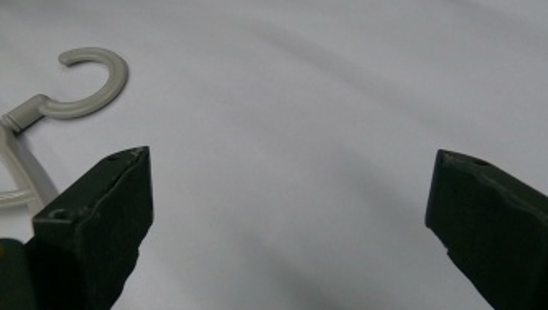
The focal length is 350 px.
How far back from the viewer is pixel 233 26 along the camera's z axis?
246 millimetres

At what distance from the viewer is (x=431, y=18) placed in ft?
0.77

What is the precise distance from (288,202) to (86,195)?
4.54 inches

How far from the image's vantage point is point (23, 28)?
26.4 cm

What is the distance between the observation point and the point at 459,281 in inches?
5.94

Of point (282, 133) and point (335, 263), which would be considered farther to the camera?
point (282, 133)

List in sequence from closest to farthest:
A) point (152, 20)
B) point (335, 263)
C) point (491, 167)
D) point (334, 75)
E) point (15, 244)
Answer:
point (15, 244) → point (491, 167) → point (335, 263) → point (334, 75) → point (152, 20)

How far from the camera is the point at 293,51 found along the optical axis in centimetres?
22.9

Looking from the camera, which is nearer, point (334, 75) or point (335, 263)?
point (335, 263)

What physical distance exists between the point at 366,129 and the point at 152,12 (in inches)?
7.33

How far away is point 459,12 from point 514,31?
35 mm

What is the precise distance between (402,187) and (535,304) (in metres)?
0.11

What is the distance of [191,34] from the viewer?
0.24 meters

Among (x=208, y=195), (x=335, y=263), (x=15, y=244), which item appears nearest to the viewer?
(x=15, y=244)

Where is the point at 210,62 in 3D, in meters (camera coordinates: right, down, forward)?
(-0.042, -0.061, 0.229)

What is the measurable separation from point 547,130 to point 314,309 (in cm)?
14.8

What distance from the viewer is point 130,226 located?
8.1cm

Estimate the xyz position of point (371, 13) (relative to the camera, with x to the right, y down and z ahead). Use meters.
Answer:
(0.067, -0.097, 0.242)

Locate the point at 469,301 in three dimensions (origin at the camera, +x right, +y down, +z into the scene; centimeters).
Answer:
(7.8, 5.8, 14.7)

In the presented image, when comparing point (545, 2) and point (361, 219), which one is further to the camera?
point (545, 2)

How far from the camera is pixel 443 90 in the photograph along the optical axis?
0.666 ft

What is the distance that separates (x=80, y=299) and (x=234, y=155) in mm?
130

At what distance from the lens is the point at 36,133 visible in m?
0.21
